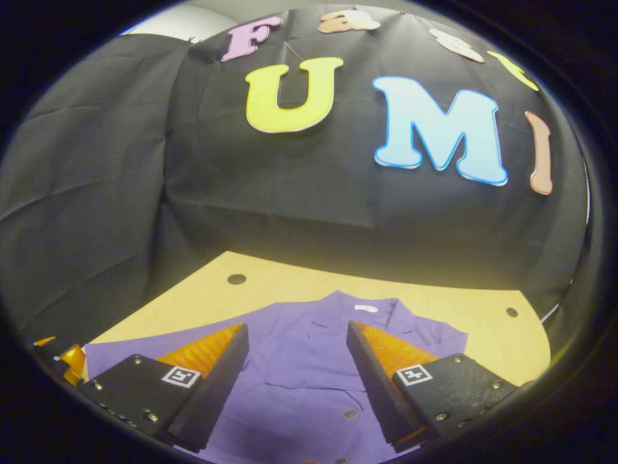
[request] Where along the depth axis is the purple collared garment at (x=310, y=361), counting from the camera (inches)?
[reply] 10.9
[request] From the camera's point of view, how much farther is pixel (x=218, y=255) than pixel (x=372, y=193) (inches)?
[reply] 9.1
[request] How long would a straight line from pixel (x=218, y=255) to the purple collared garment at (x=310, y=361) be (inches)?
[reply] 22.7
